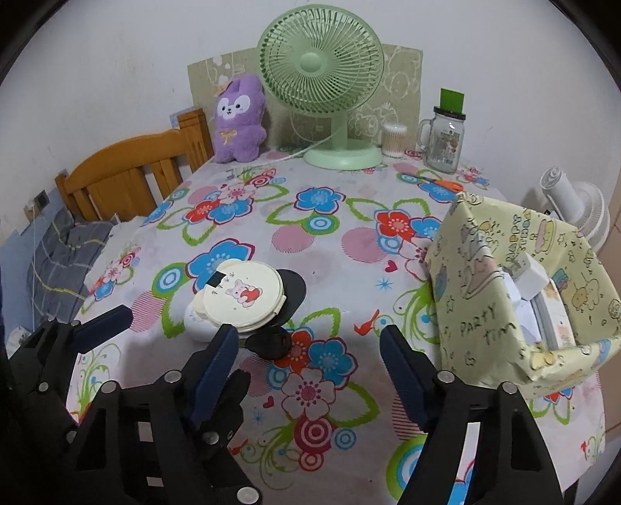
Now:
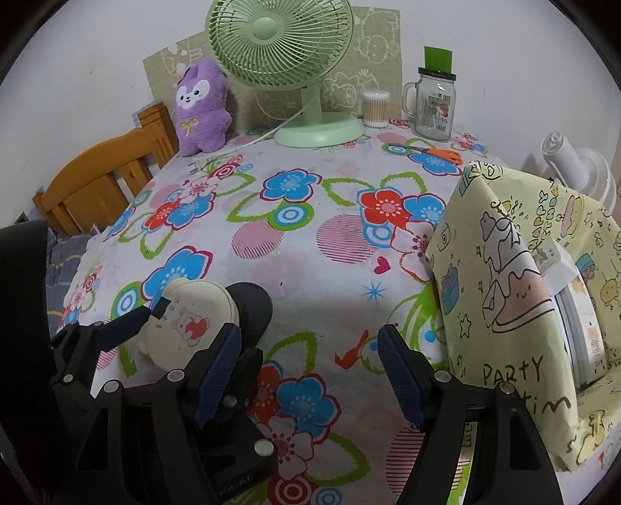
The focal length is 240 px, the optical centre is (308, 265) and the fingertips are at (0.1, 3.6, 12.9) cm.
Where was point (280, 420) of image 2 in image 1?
[309, 371]
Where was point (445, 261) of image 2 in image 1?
[438, 263]
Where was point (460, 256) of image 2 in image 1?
[448, 257]
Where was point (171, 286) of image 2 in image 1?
[224, 264]
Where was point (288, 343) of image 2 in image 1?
[318, 315]
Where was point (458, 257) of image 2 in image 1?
[447, 258]
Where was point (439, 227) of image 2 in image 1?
[435, 239]
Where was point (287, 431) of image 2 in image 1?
[315, 379]
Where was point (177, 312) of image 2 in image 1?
[232, 283]
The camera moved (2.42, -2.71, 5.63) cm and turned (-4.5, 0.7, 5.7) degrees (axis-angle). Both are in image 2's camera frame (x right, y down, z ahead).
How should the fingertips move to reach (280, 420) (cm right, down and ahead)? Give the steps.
Match in image 1: (309, 371)
Lens distortion: too large to triangulate
Depth by eye ≈ 12.5 cm
Right of the camera ≈ -1.8 cm
Down from the camera ≈ 9.5 cm
From the fingertips = (right, down, depth) - fingertips = (-1.8, 9.5, 12.5) - (0.1, 3.6, 12.9) = (-1.9, 5.9, -0.4) cm
Between the fingers? no
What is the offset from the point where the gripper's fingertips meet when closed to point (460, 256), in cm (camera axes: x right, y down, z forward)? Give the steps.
Match in image 1: (448, 257)
Lens distortion: too large to triangulate
Depth by eye ≈ 12.0 cm
Right of the camera ≈ 8.9 cm
Down from the camera ≈ -0.6 cm
From the fingertips = (right, down, depth) - fingertips = (8.9, -0.6, 12.0) - (0.1, 3.6, 12.9) = (8.8, -4.2, -0.9) cm
Between the fingers? no
